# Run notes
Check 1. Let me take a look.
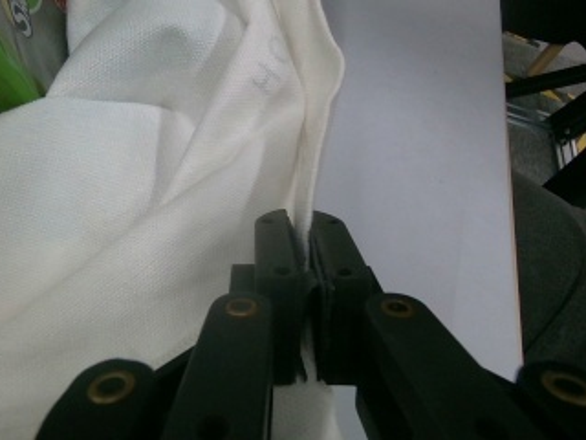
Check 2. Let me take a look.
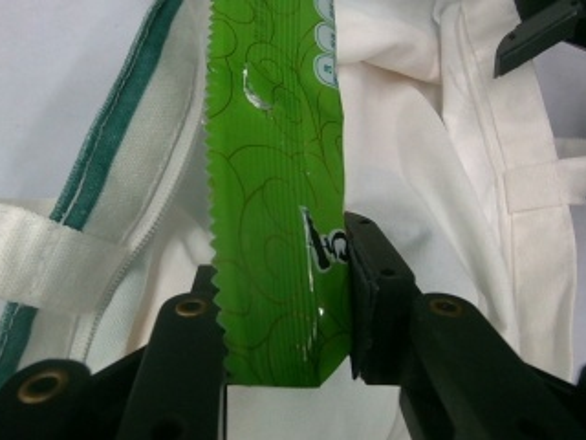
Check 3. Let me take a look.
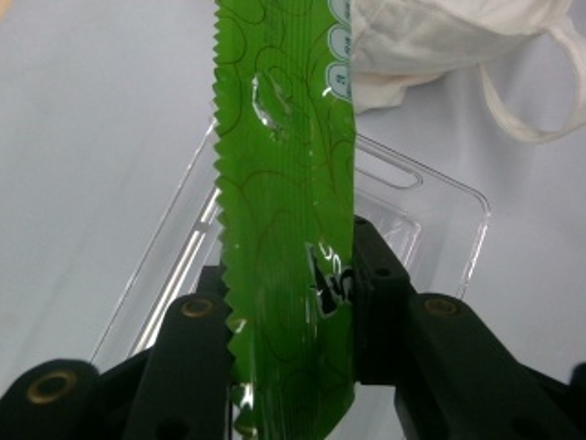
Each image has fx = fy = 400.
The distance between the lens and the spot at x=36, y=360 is 9.4 inches.
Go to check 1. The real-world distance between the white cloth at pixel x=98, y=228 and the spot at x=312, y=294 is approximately 3.0 inches.
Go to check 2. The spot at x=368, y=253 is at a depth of 3.6 inches.
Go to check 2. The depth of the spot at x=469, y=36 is 9.3 inches.
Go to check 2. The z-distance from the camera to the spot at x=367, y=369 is 3.4 inches.
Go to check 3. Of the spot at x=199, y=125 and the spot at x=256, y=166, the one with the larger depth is the spot at x=199, y=125.
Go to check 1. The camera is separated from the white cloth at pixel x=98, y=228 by 4.8 inches.
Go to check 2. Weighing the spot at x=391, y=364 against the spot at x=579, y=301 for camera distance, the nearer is the spot at x=391, y=364.
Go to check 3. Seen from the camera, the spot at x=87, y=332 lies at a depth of 9.7 inches.
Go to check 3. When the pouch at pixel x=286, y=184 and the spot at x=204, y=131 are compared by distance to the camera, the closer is the pouch at pixel x=286, y=184.
